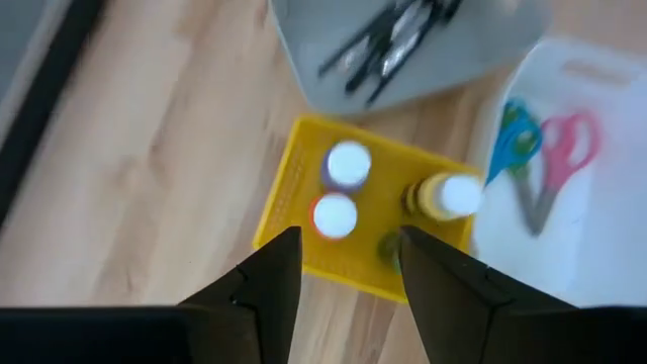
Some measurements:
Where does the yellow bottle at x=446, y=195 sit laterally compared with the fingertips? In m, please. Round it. Approximately 0.07 m to the right.
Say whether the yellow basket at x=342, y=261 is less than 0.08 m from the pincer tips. no
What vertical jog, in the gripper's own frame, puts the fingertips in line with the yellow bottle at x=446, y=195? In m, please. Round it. It's 0.02 m down.
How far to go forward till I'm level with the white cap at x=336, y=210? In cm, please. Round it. Approx. 9 cm.
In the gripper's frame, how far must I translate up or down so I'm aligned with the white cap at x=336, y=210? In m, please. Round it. Move 0.03 m down.
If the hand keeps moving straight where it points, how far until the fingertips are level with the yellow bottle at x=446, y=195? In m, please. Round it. The yellow bottle at x=446, y=195: 0.09 m.
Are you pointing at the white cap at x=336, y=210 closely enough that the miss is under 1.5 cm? no
